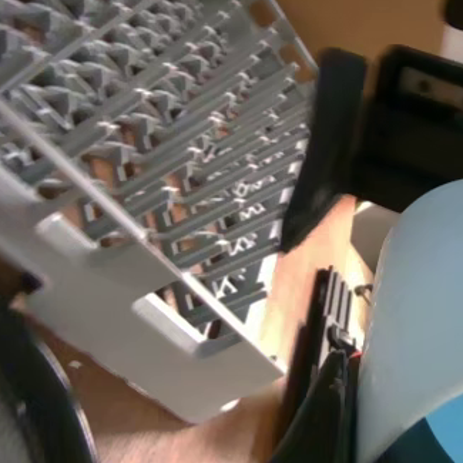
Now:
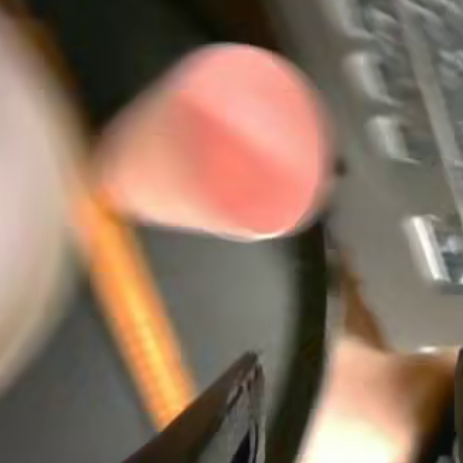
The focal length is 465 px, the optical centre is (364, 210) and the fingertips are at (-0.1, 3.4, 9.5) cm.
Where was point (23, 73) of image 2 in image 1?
out of view
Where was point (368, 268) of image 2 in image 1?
[120, 365]
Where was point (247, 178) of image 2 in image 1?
out of view
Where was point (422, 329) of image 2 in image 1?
[211, 393]
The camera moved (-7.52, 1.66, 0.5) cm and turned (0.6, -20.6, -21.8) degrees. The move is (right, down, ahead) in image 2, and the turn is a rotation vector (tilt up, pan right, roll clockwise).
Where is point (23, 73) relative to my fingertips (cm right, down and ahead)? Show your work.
In image 1: out of view, so can't triangulate
Depth ≈ 17.7 cm
Right of the camera ≈ -13.2 cm
Down from the camera ≈ -5.3 cm
From the fingertips = (right, down, depth) − fingertips = (-13.2, -5.3, 17.7) − (-0.1, 3.4, 9.5) = (-13.1, -8.7, 8.2) cm
Between the fingers? no
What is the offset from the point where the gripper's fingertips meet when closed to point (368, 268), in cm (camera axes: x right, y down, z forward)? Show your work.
In image 1: (120, 365)
Lens distortion: small
With the camera's turn undone = (120, 365) rotated by (-0.6, 20.6, 21.8) degrees = (268, 291)
Disparity in x = 268 − 368 = -100 px
Pixels from centre = 268 − 364 = -96 px
Depth = (focal length × move right − pixels from centre × move ahead) ÷ disparity = (465 × (-7.52) − (-96) × 0.5) ÷ (-100) = (-3496.8 − (-48)) ÷ (-100) = -3448.8 ÷ (-100) = 34.5 cm
Right of the camera = (x − centre x) × depth ÷ focal length = (368 − 364) × 34.5 ÷ 465 = 0.3 cm
Down from the camera = (y − centre y) × depth ÷ focal length = (268 − 210) × 34.5 ÷ 465 = 4.3 cm
From the fingertips = (right, down, depth) − fingertips = (0.3, 4.3, 34.5) − (-0.1, 3.4, 9.5) = (0.4, 0.9, 25.0) cm
Between the fingers? no
